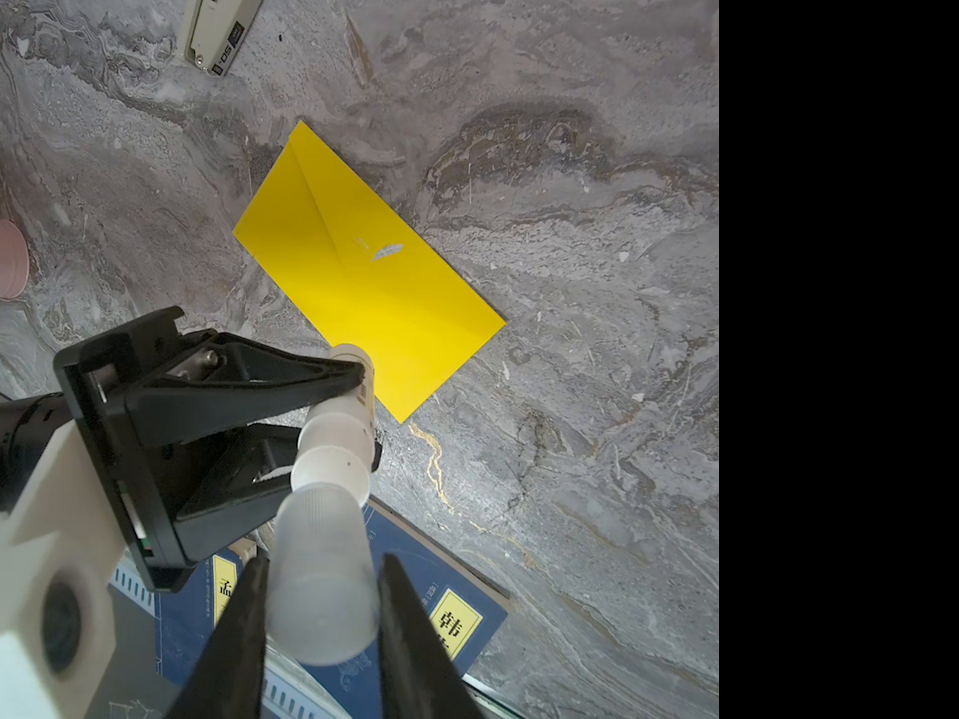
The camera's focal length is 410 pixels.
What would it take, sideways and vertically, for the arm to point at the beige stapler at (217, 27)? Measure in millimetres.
Left by 77 mm / up by 152 mm.
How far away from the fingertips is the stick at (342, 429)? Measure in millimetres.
Approximately 43 mm.
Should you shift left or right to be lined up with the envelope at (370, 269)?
Right.
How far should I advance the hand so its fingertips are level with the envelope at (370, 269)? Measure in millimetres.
Approximately 258 mm.
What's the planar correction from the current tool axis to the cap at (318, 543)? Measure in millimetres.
Right by 1 mm / up by 14 mm.
